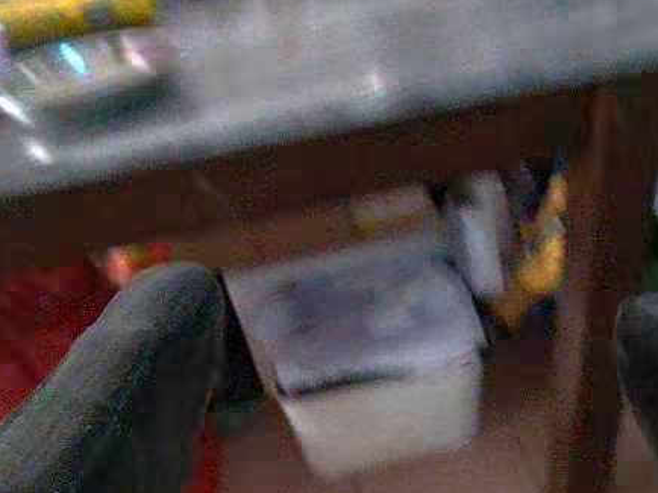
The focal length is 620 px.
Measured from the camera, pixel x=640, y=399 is 9.2 cm away.
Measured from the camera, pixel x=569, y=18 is 50.2 cm away.
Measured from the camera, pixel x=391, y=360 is 87.9 cm away.
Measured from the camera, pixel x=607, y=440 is 72.4 cm away.
